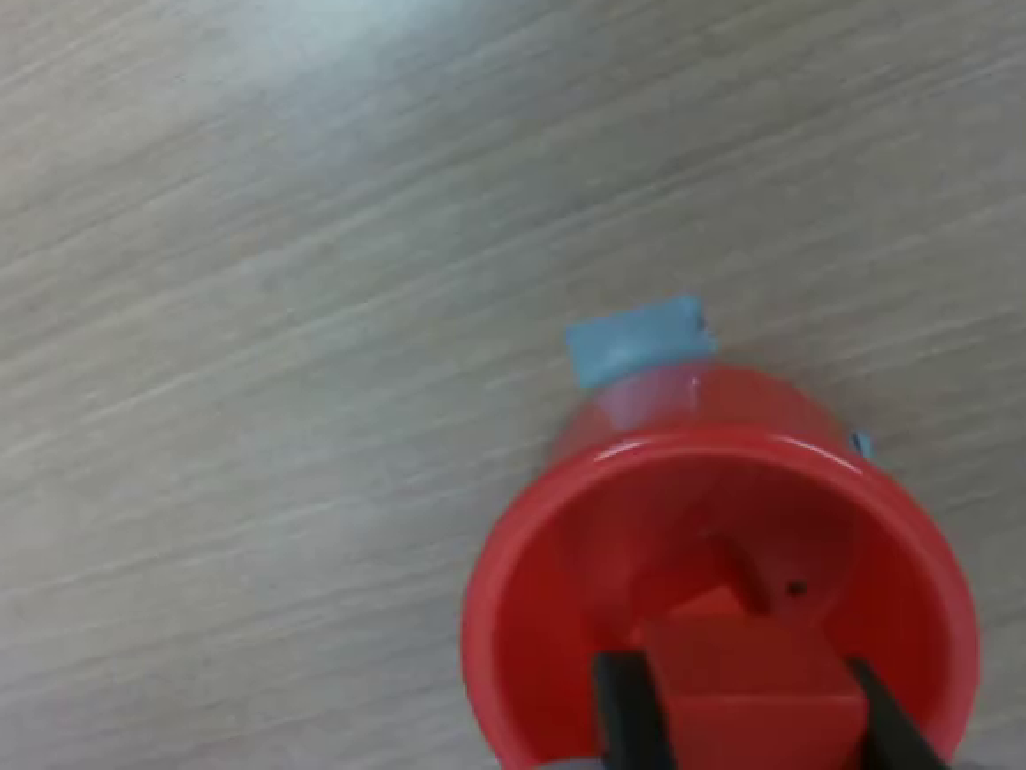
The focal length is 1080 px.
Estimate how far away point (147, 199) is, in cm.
27.2
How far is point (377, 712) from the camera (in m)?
0.304
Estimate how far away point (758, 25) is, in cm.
24.3
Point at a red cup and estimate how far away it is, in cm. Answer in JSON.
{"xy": [703, 491], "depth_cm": 26.8}
